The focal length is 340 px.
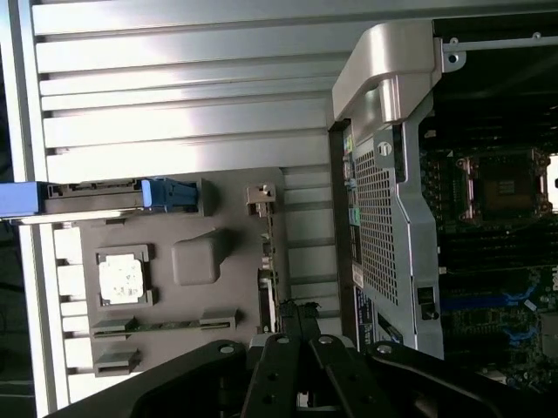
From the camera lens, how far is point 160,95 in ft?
1.191

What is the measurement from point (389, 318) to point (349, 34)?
0.288 m

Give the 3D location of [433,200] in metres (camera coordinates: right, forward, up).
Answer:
(0.160, 0.352, 0.013)

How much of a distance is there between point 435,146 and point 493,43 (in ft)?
0.513

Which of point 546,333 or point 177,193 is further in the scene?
point 546,333

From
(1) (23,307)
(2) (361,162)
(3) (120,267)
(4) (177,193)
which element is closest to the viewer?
(4) (177,193)

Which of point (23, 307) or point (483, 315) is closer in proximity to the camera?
point (483, 315)

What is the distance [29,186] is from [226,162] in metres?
0.190

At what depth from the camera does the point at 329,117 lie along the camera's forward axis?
1.133 feet

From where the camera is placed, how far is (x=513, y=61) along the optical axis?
234mm

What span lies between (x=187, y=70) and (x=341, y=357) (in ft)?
1.141

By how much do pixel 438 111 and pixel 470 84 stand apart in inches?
1.77

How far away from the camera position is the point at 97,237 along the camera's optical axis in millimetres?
357

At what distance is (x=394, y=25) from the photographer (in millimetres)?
198

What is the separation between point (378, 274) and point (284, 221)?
0.129 metres

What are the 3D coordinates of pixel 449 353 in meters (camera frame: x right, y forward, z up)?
(0.180, 0.357, -0.148)

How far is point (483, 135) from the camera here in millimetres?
350

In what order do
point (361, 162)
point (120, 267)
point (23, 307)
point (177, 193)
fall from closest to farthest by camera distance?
point (177, 193), point (361, 162), point (120, 267), point (23, 307)

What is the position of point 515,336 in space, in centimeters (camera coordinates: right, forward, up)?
(25.0, 35.7, -13.0)

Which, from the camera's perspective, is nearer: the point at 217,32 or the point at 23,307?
the point at 217,32

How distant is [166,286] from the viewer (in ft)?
1.183

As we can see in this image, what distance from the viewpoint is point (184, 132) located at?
36.4 centimetres

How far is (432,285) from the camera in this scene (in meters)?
0.203
